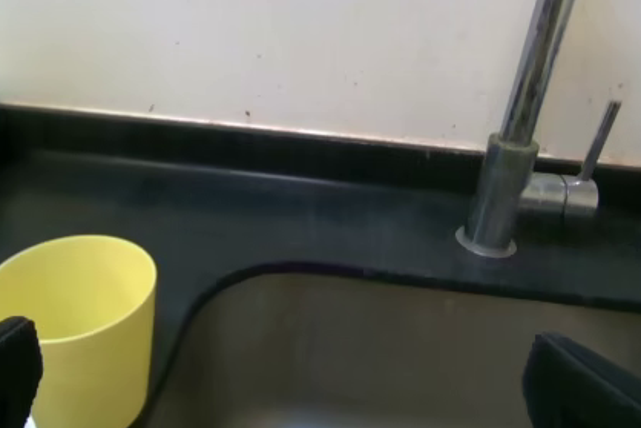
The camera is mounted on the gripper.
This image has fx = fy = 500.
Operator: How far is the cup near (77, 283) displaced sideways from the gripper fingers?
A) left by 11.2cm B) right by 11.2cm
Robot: A
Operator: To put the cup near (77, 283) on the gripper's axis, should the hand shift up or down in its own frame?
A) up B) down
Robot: B
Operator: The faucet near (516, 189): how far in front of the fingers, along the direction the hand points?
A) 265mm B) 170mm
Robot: A
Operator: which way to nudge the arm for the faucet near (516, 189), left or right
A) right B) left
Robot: A
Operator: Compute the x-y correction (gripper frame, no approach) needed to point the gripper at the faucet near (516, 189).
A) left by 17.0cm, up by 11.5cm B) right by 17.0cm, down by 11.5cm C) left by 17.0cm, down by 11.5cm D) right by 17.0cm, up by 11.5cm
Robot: B
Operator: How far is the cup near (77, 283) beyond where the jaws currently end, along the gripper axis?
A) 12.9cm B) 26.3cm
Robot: A
